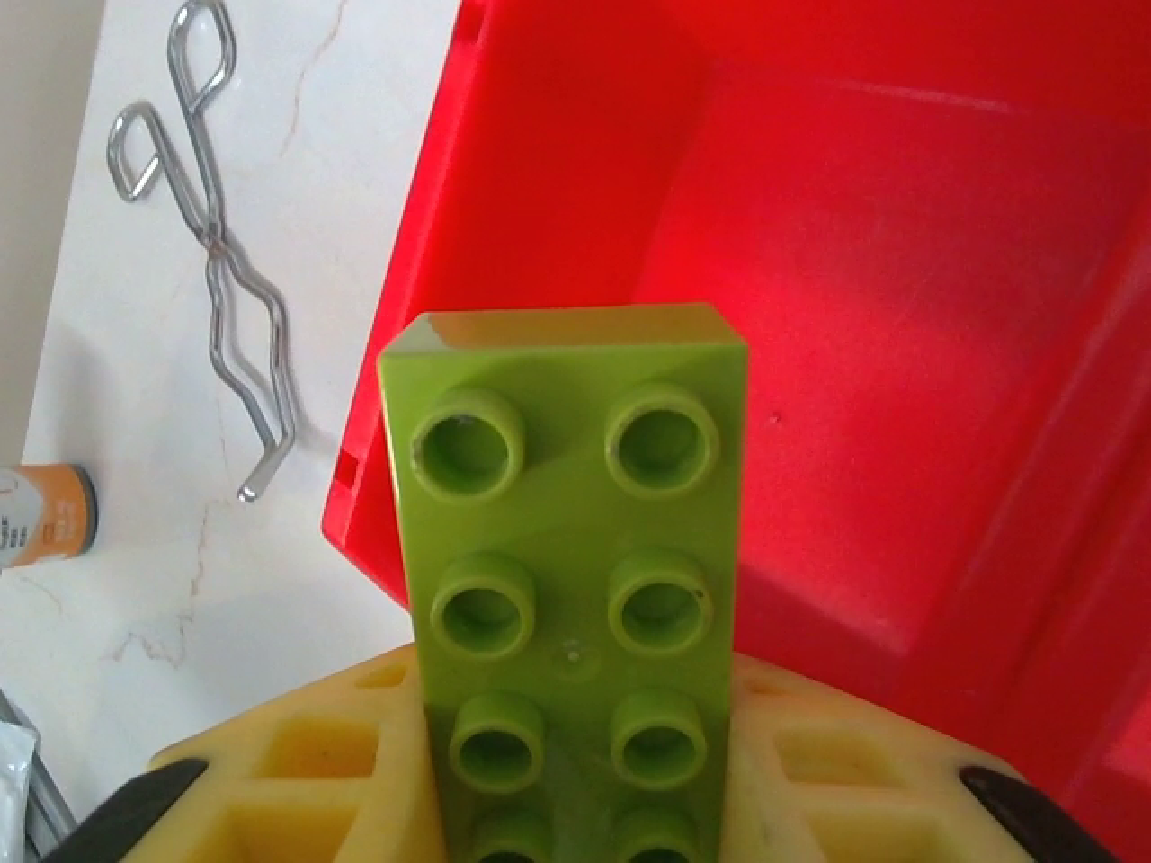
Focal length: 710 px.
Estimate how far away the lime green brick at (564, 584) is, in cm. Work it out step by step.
Actual size: about 3.1 cm
Edge pixels: (407, 584), (732, 584)
Apparent size = 732 - 407 = 325 px
Depth = focal length * actual size / apparent size = 710 * 3.1 / 325 = 6.8 cm
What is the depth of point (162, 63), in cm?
33.2
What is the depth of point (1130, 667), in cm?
13.5
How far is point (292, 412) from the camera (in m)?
0.283
